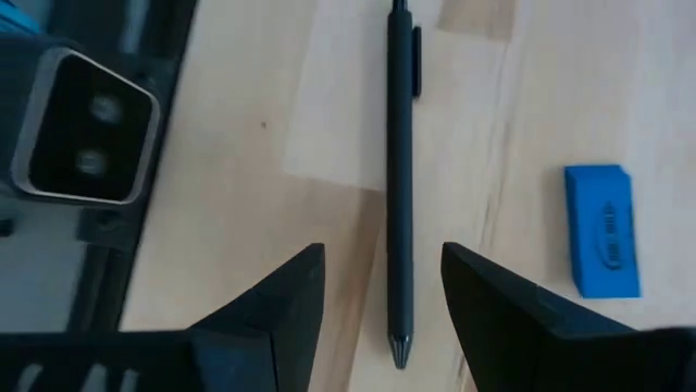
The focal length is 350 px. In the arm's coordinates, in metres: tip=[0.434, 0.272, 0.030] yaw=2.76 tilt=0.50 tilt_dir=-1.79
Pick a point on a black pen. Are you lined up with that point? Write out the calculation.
Black pen: at (401, 185)
Where the gripper would land: (388, 254)
Offset right in the image ~ 0.004 m
Offset up in the image ~ 0.027 m
Image right, in the arm's axes = (cos(yaw), sin(yaw)) = (cos(2.76), sin(2.76)) = (-0.928, 0.372)
Image up, in the arm's axes = (-sin(yaw), cos(yaw)) = (-0.372, -0.928)
Move = offset right * image right + offset up * image up = 0.004 * (-0.928, 0.372) + 0.027 * (-0.372, -0.928) = (-0.014, -0.024) m
Target = tip + move = (0.434, 0.272) + (-0.014, -0.024) = (0.420, 0.248) m
Length of the move = sqrt((-0.014)**2 + (-0.024)**2) = 0.028 m
Lined up (within 0.02 m)? 0.028 >= 0.02, so no
